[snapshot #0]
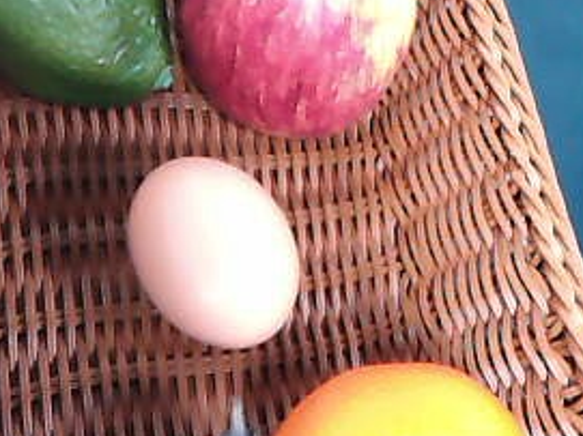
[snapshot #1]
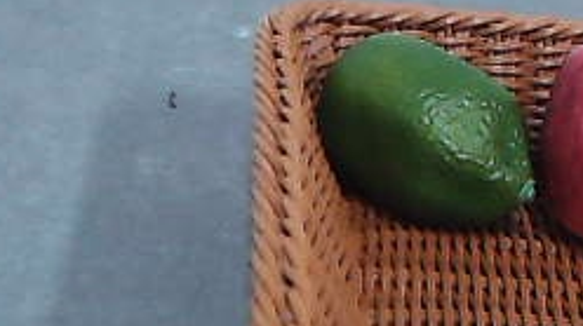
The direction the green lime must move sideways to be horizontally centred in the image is left.
